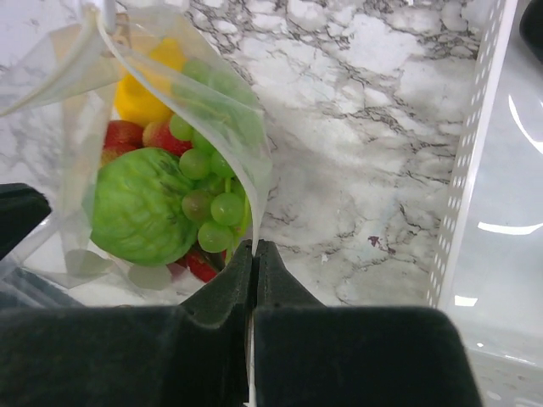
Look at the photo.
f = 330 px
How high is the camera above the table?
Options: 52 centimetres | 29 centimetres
29 centimetres
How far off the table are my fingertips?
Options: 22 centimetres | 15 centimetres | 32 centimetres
15 centimetres
